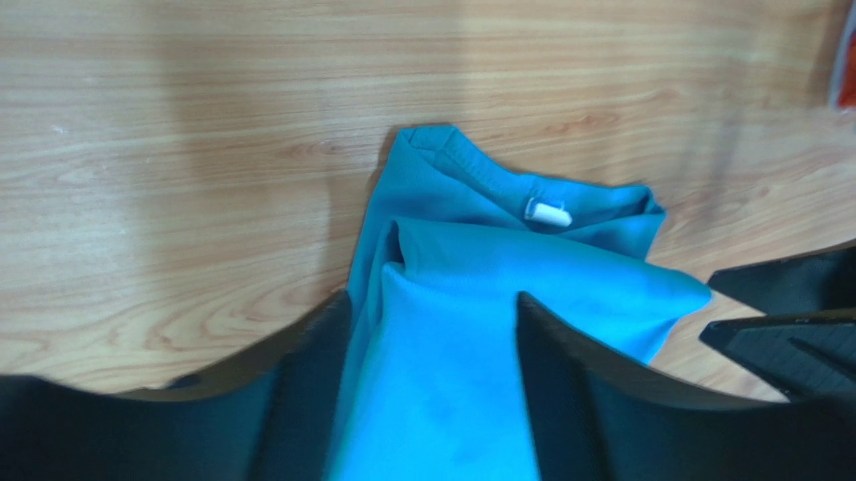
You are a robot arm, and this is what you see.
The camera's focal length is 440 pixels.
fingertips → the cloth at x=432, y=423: 10 cm.
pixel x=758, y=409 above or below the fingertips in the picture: Below.
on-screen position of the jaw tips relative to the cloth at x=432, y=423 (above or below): Above.
